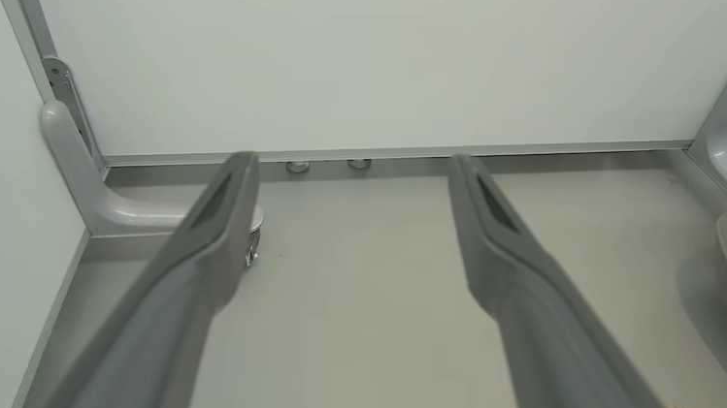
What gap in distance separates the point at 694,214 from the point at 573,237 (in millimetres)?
228

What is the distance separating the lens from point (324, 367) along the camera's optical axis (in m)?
0.557

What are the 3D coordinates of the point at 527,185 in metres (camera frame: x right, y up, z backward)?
(0.270, 0.032, -0.794)

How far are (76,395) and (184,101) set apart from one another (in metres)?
0.592

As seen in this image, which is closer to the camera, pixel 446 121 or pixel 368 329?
pixel 368 329

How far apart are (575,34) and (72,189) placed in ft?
2.105

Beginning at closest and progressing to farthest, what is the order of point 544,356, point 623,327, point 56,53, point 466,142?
1. point 544,356
2. point 56,53
3. point 623,327
4. point 466,142

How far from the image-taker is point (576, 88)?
26.58 inches

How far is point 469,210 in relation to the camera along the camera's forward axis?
0.304 feet

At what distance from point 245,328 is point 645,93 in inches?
25.65

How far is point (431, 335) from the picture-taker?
0.595 m

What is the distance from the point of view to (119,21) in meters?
0.507

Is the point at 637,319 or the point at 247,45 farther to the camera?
the point at 637,319

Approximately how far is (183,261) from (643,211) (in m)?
0.839

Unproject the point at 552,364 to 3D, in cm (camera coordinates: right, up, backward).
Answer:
(2.5, -2.1, -6.7)

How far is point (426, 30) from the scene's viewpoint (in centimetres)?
57.4

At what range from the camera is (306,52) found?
1.875 feet

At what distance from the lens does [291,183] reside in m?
0.755

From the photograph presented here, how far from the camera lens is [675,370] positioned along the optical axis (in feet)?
1.928

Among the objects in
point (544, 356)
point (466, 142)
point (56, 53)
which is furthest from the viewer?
point (466, 142)

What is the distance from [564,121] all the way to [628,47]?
0.439 feet

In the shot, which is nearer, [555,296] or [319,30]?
[555,296]

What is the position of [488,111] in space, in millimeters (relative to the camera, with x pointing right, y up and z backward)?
(181, 134, -682)
